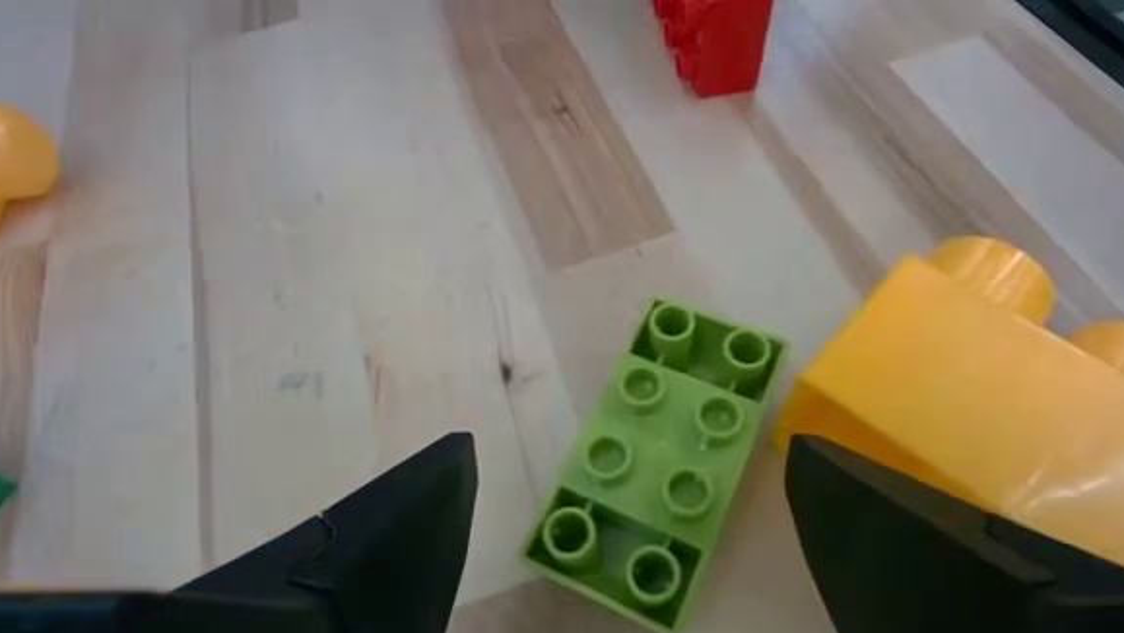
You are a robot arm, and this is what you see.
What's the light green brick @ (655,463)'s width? 3.0 cm
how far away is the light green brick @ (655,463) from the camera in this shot 11.9 cm
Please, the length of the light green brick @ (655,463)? 6.0 cm
